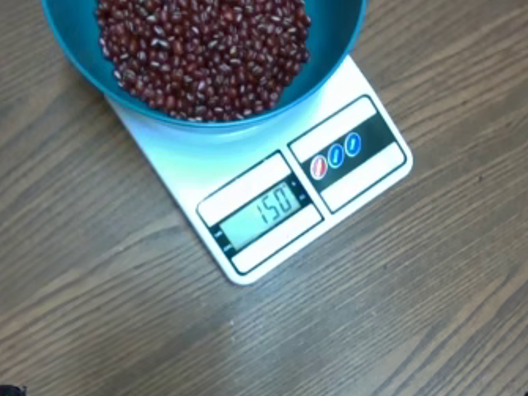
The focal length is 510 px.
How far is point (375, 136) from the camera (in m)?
0.349
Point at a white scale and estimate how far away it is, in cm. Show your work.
Pixel: (268, 180)
Opposite edges: (175, 198), (362, 74)
Size in pixels = √((362 - 175)² + (198 - 74)²) = 224 px
Actual size ≈ 15.1 cm
Distance = focal length × actual size / size in pixels = 510 × 15.1 / 224 = 34.4 cm
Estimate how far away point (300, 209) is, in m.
0.338
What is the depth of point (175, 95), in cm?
29.9
